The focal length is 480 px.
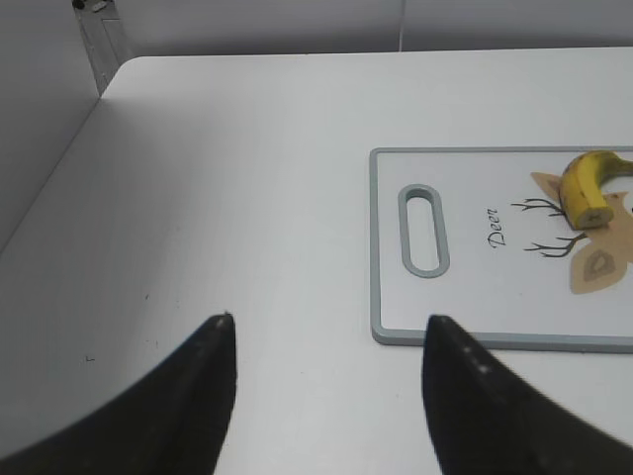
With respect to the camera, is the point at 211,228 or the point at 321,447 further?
the point at 211,228

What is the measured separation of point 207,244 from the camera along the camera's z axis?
18.07 inches

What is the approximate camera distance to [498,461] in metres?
0.075

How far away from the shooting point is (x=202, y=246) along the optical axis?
1.502ft

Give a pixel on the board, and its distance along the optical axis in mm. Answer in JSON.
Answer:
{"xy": [375, 248], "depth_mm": 438}

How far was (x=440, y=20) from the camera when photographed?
65.8 cm

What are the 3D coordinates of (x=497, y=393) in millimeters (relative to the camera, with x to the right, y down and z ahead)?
(30, 29, 83)

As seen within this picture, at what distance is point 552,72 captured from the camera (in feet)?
1.980

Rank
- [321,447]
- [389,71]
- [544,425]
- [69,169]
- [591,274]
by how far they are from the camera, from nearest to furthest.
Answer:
1. [544,425]
2. [321,447]
3. [591,274]
4. [69,169]
5. [389,71]

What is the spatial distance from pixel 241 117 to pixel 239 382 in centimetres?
33.5

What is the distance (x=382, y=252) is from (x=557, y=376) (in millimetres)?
163

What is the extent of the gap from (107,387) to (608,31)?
2.351ft

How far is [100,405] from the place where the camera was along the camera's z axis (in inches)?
14.28

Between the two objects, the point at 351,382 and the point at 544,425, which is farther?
the point at 351,382

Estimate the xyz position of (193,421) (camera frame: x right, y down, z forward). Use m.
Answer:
(-0.022, 0.035, 0.087)

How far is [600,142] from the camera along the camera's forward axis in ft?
1.686

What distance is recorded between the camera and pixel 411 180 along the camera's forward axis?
0.491 metres

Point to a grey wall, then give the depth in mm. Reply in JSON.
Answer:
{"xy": [40, 148], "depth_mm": 523}

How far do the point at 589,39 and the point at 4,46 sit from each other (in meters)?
0.695
